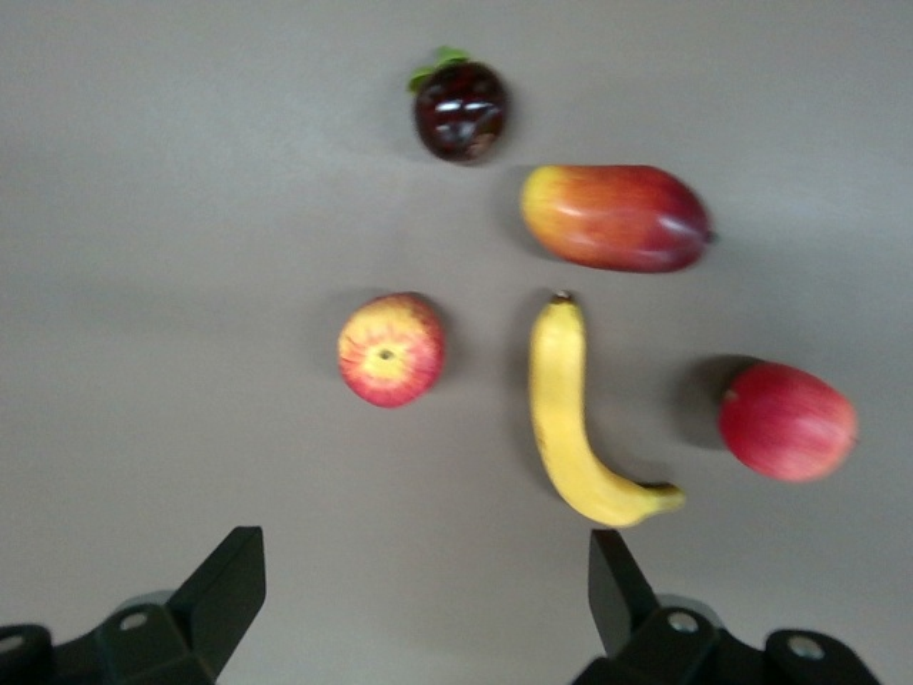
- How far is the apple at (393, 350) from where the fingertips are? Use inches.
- 8.0 in.
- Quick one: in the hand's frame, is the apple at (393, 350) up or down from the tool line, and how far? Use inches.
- 1.7 in up.
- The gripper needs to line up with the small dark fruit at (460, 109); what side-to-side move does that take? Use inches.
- 0.4 in right.
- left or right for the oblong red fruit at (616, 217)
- Right.
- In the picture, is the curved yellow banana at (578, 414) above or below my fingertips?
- Above.
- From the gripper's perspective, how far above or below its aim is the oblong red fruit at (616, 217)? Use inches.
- 4.9 in up.
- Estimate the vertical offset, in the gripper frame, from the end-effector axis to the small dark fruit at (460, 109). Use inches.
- 7.5 in up.
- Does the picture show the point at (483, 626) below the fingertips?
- Yes.
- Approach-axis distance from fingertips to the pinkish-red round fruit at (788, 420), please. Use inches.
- 7.2 in.
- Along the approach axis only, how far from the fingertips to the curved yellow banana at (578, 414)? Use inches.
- 8.9 in.
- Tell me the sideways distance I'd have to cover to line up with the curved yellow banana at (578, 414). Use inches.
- 3.6 in right.
